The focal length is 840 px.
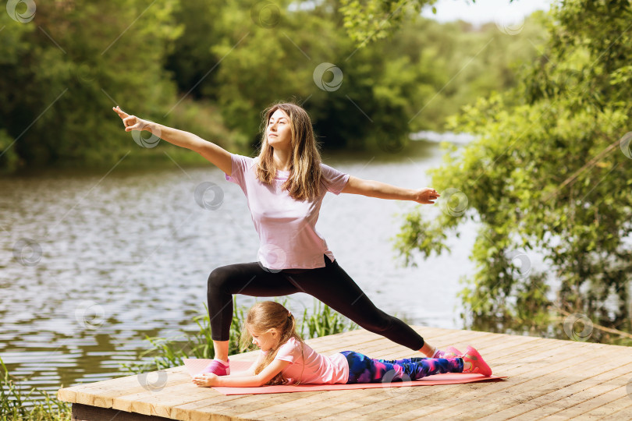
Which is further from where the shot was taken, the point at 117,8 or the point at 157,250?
the point at 117,8

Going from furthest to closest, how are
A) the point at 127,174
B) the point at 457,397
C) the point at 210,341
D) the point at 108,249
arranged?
the point at 127,174
the point at 108,249
the point at 210,341
the point at 457,397

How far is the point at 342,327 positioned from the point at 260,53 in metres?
41.2

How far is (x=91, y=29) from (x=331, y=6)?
26713 millimetres

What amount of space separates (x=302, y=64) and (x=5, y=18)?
23747 millimetres

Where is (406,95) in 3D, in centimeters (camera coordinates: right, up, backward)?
(613, 776, -5647)

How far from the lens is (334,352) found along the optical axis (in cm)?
549

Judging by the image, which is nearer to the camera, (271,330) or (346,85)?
(271,330)

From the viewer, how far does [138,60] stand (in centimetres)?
3700

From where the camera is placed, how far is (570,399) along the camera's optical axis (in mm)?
4309

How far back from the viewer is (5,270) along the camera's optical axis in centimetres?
1280

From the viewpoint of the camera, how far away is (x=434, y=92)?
203 ft

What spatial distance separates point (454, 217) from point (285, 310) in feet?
19.1

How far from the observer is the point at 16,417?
572cm

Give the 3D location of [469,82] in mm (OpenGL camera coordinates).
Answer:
(12833, 10743, -70062)

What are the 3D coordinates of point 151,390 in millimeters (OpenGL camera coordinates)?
(-852, -933, -4344)

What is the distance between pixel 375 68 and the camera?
55.8m

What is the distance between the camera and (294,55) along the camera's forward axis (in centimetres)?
4956

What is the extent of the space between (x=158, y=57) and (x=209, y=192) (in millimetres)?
16449

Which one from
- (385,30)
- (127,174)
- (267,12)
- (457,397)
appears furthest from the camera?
(267,12)

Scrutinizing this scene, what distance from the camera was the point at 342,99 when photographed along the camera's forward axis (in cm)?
5316

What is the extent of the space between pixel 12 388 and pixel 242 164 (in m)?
2.92
